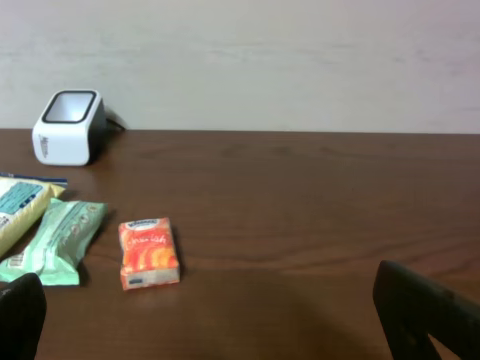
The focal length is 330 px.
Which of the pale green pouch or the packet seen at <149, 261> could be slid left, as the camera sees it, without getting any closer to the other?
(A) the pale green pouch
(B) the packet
(A) the pale green pouch
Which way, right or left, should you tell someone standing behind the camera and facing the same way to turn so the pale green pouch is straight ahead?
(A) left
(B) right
(A) left
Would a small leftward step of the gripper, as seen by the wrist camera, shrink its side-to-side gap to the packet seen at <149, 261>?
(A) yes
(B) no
(A) yes
